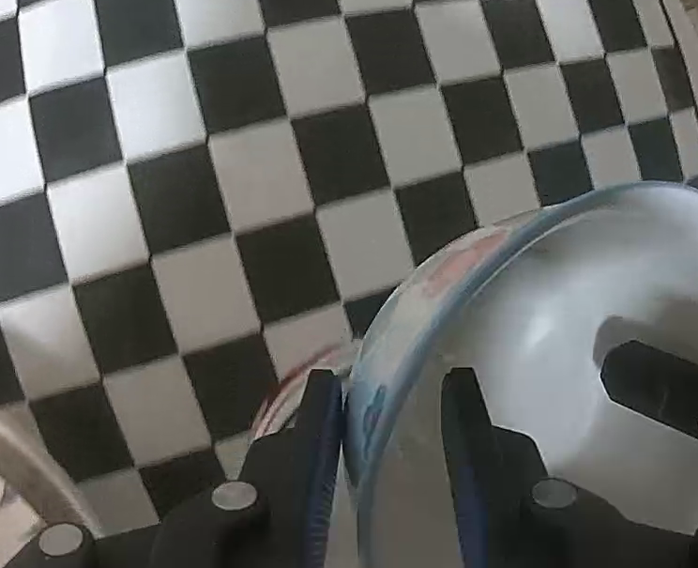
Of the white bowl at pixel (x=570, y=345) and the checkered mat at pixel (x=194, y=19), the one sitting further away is the checkered mat.
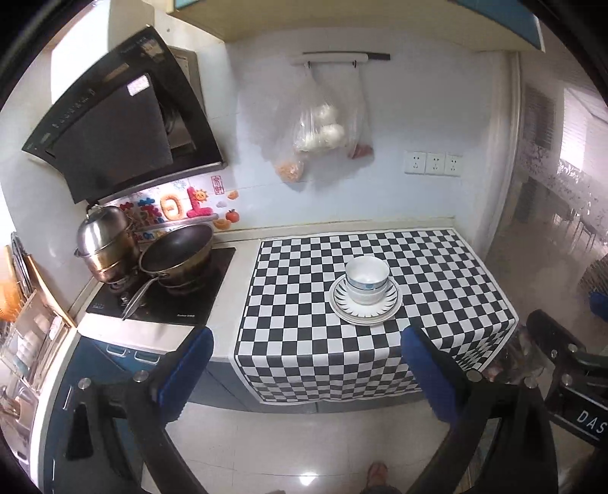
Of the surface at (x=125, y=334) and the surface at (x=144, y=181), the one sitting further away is the surface at (x=144, y=181).
